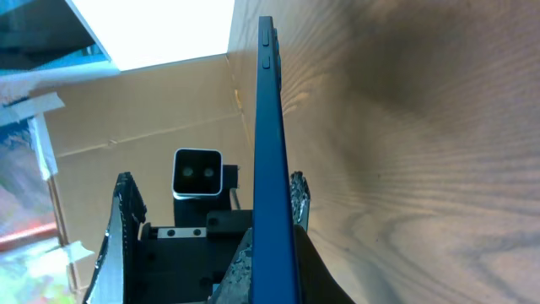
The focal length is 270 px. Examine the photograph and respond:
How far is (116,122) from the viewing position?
807 mm

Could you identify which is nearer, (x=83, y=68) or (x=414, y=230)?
(x=414, y=230)

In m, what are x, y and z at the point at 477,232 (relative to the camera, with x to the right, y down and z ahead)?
(0.160, 0.062, 0.206)

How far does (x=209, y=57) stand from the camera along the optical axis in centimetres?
91.1

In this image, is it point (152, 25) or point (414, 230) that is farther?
point (152, 25)

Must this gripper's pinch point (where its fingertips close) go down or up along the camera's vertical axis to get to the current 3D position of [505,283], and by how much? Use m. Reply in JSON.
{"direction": "down", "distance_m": 0.060}

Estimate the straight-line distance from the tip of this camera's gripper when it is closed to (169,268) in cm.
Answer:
11.7

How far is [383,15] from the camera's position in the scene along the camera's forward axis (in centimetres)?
24.5

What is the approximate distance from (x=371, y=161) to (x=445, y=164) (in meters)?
0.097

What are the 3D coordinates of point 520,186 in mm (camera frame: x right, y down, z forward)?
(159, 22, 171)

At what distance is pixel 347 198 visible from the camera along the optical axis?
1.274 feet

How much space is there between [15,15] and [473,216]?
3.230 ft

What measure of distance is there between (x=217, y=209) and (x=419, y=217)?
0.628ft

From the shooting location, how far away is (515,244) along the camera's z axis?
0.182 metres

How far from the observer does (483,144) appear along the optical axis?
0.610 ft

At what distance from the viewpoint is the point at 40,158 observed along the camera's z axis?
75.3 cm

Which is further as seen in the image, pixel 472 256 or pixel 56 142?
pixel 56 142

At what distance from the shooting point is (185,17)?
0.700 meters

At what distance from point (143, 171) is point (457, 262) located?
78.0 centimetres

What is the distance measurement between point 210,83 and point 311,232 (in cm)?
58.8

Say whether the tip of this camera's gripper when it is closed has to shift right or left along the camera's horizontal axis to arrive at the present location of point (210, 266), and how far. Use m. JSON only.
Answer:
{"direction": "left", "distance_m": 0.039}

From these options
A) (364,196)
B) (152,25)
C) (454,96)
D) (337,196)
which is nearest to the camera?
(454,96)

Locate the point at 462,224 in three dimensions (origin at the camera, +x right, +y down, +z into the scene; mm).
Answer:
(156, 59, 217)

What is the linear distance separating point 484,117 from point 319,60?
226 mm

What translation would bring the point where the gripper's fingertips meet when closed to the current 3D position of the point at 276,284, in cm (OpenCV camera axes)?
(0.2, -0.7, -3.8)

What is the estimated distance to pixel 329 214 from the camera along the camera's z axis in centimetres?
45.8

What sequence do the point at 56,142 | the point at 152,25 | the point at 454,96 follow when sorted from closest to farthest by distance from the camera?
the point at 454,96 → the point at 152,25 → the point at 56,142
